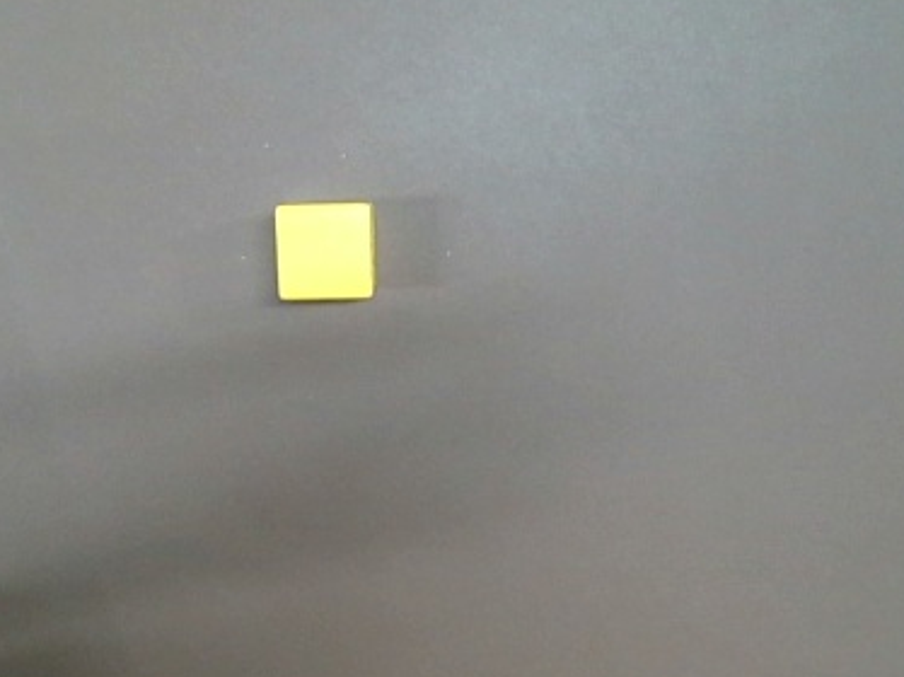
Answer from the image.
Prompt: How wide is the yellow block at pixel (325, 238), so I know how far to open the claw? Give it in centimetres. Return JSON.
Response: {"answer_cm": 5.2}

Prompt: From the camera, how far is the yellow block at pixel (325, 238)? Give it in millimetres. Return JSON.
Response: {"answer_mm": 496}

